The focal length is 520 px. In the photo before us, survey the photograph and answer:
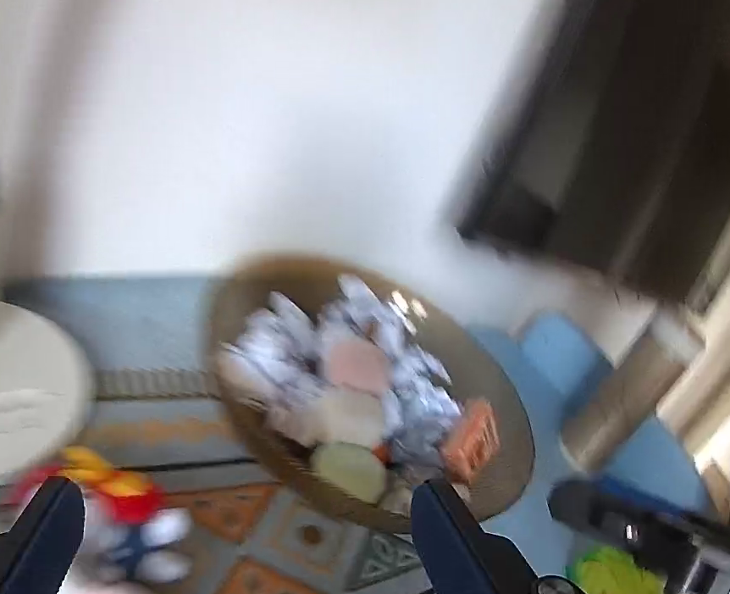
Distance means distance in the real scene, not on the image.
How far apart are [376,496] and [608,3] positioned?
0.422 meters

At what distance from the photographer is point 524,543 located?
39.0 cm

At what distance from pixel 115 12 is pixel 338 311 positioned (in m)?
0.287

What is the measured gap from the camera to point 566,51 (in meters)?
0.362

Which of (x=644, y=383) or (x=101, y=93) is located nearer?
(x=101, y=93)

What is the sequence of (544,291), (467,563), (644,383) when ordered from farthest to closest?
(544,291)
(644,383)
(467,563)

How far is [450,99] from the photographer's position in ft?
1.524

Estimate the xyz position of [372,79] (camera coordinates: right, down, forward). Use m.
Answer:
(0.013, -0.182, 0.412)

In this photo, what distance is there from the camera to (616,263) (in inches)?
23.39

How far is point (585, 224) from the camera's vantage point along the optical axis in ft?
1.660

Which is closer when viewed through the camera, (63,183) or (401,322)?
(63,183)

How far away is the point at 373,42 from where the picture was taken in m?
0.391

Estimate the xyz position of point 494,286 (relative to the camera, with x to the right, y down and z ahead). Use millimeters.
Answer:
(172, -15, 671)

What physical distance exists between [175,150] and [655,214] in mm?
551

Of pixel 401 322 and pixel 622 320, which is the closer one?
pixel 401 322

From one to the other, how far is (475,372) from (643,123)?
31.3 centimetres

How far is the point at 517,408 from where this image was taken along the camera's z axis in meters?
0.409

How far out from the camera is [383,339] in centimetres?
41.4

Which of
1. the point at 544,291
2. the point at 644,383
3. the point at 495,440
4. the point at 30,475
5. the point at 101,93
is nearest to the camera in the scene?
the point at 30,475

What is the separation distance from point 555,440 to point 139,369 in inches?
17.75

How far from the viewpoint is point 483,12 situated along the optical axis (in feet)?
1.378

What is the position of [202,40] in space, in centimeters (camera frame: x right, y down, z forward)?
(-10.4, -18.4, 32.2)

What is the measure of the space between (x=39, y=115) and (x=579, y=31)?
41.1cm
